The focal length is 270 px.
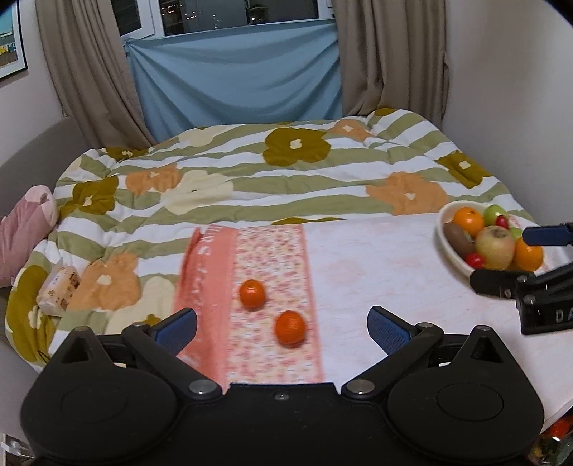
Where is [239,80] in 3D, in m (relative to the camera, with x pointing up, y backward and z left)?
(0.930, -1.252, 0.236)

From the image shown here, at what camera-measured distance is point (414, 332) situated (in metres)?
0.10

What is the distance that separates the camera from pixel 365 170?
85.3 cm

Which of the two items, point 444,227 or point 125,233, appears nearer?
point 444,227

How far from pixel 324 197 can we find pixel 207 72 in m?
1.06

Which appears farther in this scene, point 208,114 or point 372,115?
point 208,114

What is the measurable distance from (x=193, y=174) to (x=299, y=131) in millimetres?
450

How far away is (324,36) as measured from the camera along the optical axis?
3.620 feet

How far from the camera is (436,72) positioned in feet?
3.46

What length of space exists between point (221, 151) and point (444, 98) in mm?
1280

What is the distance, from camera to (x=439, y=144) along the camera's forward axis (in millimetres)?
964

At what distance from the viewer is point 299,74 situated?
4.155 feet

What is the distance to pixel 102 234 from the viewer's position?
753mm

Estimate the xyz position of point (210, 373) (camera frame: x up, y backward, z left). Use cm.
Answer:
(-14.2, -27.6, 8.2)

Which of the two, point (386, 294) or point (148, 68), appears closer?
point (386, 294)

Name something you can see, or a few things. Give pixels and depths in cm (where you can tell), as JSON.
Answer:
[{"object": "blue cloth", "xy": [236, 79], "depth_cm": 124.5}, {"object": "floral striped quilt", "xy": [287, 168], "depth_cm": 92.0}, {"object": "towel", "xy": [376, 272], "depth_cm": 36.3}, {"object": "pink pillow", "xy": [25, 229]}, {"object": "tissue pack", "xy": [59, 289], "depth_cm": 52.5}, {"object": "white bowl", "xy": [452, 247], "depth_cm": 34.1}]

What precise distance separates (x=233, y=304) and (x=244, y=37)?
141.2 cm

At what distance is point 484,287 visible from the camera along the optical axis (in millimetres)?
289
